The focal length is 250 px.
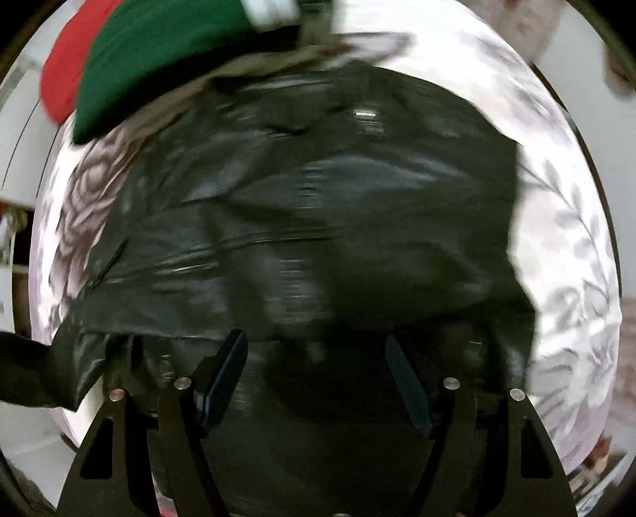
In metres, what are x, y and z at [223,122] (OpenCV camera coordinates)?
(-0.106, -0.162, 0.222)

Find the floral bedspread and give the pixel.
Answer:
(565, 247)

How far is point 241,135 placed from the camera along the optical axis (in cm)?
21.7

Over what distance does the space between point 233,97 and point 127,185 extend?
0.622ft

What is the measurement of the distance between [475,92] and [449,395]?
1.028 feet

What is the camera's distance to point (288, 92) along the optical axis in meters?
0.215

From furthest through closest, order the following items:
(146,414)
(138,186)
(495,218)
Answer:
(138,186), (495,218), (146,414)

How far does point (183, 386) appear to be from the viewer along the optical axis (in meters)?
0.070

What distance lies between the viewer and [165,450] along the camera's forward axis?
41 millimetres

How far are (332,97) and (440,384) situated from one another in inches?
10.16

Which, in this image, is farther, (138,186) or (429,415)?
(138,186)

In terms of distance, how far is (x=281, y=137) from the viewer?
210 millimetres

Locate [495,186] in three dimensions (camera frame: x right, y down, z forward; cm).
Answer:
(15.9, -7.3, 16.7)

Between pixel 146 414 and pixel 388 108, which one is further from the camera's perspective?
pixel 388 108

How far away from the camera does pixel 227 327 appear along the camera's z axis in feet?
0.662

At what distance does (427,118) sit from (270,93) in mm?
169

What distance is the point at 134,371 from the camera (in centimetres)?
21.6

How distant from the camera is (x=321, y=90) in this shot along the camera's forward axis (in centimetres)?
21.0
